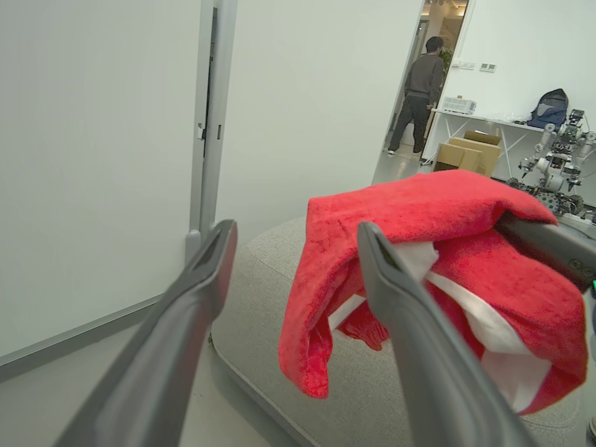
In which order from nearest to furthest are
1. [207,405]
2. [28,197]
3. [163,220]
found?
1. [28,197]
2. [207,405]
3. [163,220]

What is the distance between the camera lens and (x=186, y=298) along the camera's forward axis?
0.247 ft

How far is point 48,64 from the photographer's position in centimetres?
41.5

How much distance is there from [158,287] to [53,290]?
0.22m

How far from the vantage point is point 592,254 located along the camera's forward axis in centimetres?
15.3

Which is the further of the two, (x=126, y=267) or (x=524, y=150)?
(x=524, y=150)

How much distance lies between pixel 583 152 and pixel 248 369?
4079mm

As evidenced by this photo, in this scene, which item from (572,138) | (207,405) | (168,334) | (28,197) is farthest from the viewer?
(572,138)

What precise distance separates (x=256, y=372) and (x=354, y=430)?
183 millimetres

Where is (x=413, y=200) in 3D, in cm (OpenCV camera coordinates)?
(6.1, -1.2, 16.2)

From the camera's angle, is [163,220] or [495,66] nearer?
[163,220]

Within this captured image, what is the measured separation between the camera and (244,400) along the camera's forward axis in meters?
0.63

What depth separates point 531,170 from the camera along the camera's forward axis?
124.89 inches

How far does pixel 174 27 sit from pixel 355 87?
2.321 feet

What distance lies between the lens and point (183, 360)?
0.07 meters

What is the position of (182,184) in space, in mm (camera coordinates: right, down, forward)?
(-263, -91, 687)

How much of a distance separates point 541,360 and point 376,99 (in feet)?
4.08

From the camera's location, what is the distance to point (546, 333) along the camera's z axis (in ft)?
0.46

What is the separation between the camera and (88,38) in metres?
0.44

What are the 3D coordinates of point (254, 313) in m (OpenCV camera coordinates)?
(-0.070, 0.147, 0.499)

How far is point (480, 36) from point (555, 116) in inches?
49.83

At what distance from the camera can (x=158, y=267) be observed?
71.7 cm

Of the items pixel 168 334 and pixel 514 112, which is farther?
pixel 514 112
